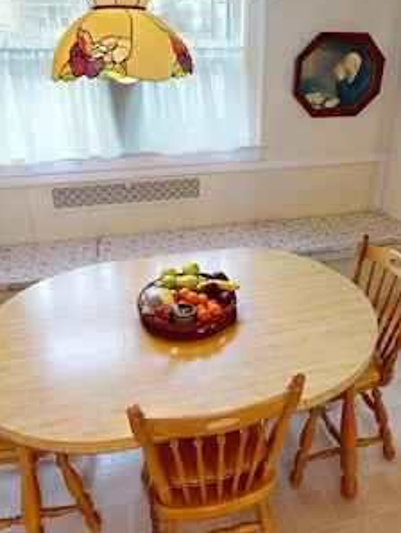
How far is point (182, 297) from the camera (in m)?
1.460
